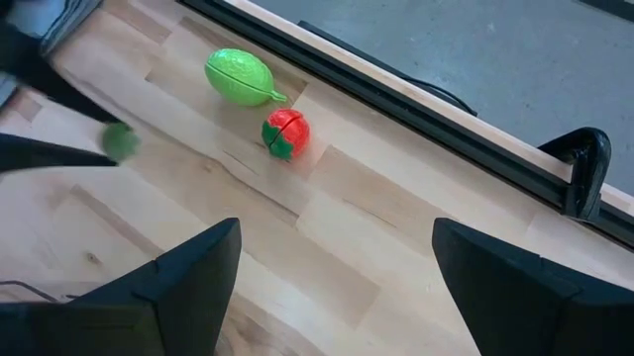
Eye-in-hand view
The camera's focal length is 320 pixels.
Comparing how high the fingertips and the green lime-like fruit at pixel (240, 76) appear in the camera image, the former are lower.
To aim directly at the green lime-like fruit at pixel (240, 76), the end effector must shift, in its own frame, up.
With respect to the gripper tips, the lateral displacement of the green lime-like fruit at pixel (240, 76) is 8.0 centimetres left.
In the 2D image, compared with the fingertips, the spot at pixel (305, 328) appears lower.
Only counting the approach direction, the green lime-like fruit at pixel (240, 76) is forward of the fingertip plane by 21.5 centimetres.
